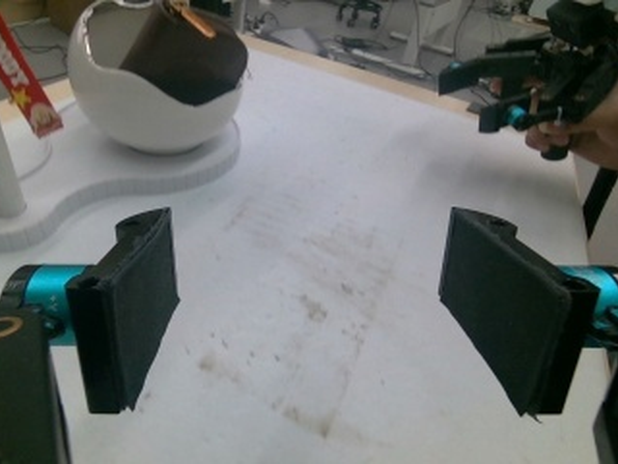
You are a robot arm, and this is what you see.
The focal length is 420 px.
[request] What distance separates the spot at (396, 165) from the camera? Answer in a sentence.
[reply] It's 42.9 cm away.
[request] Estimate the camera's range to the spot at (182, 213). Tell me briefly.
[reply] 30.8 cm.
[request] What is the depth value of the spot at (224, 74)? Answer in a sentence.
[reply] The depth is 29.9 cm.
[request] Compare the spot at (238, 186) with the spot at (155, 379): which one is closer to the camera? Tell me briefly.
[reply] Going with the spot at (155, 379).
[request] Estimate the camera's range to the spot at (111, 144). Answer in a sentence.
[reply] Its depth is about 33.7 cm.
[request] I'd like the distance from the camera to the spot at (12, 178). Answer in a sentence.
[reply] It's about 24.4 cm away.
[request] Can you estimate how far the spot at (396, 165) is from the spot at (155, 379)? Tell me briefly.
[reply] roughly 31.1 cm
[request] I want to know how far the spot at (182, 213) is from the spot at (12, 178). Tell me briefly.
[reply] Close to 11.1 cm.
